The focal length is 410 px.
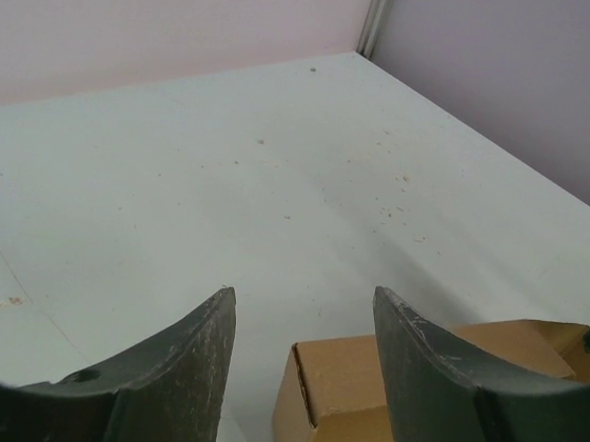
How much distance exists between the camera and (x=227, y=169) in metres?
0.486

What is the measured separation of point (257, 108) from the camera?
0.599 meters

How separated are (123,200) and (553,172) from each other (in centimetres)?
67.0

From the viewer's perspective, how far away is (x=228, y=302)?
133 mm

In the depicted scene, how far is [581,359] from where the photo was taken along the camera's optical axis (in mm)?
294

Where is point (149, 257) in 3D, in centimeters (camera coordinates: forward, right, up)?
(37.5, -13.4, -3.4)

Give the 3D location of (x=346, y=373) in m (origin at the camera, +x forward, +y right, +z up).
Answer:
(0.226, 0.029, -0.087)

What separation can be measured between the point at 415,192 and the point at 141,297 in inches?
14.15

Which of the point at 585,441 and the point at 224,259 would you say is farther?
the point at 224,259

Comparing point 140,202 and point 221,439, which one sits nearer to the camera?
point 221,439

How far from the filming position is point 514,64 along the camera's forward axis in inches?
26.26

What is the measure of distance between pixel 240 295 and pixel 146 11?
1.310 feet

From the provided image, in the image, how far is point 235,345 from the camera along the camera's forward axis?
0.328 metres

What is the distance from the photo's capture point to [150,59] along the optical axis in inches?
22.56

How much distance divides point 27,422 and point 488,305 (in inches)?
17.35

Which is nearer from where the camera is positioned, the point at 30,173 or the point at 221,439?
the point at 221,439

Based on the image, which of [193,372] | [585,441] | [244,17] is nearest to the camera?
[585,441]

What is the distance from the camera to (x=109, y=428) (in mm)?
54

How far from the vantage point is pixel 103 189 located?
0.425m

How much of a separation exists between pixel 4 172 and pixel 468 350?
0.474m

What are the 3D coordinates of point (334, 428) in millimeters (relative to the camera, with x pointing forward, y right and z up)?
(216, 22, -114)

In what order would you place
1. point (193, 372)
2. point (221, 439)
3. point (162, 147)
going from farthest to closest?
point (162, 147)
point (221, 439)
point (193, 372)

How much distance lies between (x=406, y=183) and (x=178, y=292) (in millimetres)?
332
